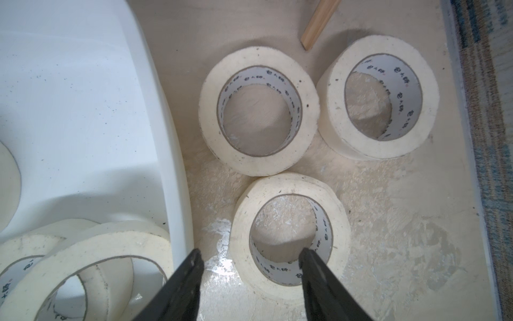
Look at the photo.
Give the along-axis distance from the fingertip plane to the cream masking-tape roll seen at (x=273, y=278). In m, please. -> 0.045
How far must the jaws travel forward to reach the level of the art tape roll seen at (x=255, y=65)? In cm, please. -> 12.8
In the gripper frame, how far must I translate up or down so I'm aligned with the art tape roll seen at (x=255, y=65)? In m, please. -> up: 0.086
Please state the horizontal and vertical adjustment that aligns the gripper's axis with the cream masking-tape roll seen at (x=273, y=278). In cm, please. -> right: 1.8 and down: 8.5
